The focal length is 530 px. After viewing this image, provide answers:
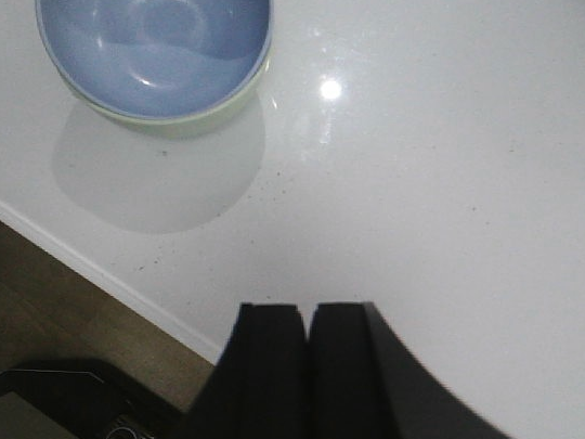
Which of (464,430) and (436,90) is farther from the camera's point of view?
(436,90)

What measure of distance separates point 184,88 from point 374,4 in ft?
0.530

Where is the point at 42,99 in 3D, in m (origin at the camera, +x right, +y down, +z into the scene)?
(-0.172, -0.083, 0.370)

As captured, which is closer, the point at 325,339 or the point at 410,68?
the point at 325,339

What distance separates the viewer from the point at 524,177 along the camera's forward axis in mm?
361

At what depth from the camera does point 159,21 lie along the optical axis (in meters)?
0.363

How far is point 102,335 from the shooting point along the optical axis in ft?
3.520

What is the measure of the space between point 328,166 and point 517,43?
17.6 centimetres

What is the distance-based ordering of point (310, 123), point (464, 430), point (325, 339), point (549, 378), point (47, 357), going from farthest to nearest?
point (47, 357)
point (310, 123)
point (549, 378)
point (325, 339)
point (464, 430)

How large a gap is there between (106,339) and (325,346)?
1.060m

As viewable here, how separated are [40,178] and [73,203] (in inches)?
1.13

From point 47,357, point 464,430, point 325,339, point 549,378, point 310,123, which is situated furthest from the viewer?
point 47,357

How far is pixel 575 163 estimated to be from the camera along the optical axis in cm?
36.5

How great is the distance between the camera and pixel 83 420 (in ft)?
2.969

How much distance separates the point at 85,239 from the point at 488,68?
0.997ft

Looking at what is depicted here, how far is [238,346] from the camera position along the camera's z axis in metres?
0.099

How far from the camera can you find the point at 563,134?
37.2 cm

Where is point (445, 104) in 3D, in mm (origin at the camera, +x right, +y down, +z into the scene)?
(109, -82, 377)

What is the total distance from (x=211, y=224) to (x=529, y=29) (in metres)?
0.280

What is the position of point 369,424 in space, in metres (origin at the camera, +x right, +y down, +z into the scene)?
(0.012, 0.031, 0.081)

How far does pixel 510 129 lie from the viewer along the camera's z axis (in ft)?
1.221

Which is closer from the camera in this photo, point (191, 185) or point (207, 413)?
point (207, 413)

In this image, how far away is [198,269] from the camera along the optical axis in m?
0.335
